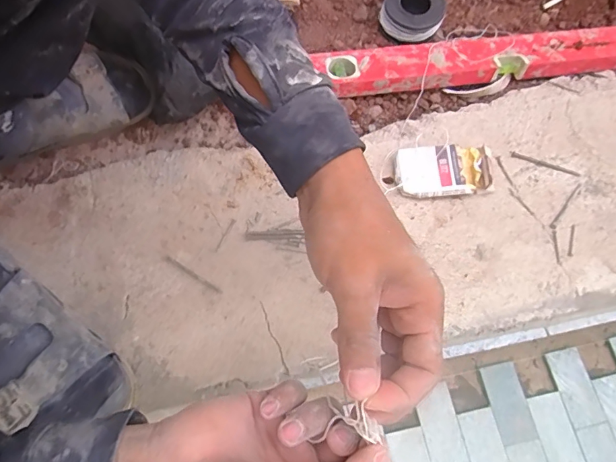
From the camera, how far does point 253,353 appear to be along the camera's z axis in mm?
422

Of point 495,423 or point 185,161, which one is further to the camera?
point 495,423

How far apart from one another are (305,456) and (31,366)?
259 mm

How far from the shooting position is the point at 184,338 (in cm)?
42.7

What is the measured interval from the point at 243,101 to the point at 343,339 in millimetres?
142

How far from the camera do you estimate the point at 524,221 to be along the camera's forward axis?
473 millimetres

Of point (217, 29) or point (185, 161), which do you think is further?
point (185, 161)

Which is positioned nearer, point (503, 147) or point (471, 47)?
point (503, 147)

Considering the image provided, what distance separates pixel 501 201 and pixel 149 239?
0.39m

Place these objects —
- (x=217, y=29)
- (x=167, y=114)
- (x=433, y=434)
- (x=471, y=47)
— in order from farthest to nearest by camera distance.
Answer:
(x=433, y=434) → (x=471, y=47) → (x=167, y=114) → (x=217, y=29)

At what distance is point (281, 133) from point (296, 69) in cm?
3.5

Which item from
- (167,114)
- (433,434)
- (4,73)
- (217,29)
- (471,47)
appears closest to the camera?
(217,29)

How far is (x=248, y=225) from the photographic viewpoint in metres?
0.47

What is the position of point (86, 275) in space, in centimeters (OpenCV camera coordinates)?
(-23.2, 4.6, 45.0)

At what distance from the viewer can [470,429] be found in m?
1.13

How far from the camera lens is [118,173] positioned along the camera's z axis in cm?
49.8

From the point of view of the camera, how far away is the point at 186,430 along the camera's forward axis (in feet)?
0.69

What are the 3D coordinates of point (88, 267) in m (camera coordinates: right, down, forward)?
(-0.232, 0.038, 0.454)

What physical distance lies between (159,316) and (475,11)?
609 millimetres

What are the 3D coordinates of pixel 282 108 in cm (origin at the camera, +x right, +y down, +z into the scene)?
(-1.4, -6.7, 23.2)

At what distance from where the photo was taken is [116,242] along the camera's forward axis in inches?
18.22

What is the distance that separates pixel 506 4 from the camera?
633mm

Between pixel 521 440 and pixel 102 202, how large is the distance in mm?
1184
